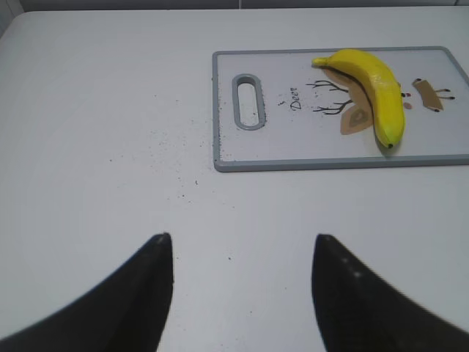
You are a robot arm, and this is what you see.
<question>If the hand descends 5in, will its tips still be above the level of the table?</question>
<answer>Yes.</answer>
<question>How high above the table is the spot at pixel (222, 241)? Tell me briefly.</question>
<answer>Its height is 0.0in.</answer>
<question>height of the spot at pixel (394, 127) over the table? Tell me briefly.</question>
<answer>It's 1.2in up.</answer>
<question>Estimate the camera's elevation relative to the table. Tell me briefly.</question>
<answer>It's 13.0in up.</answer>
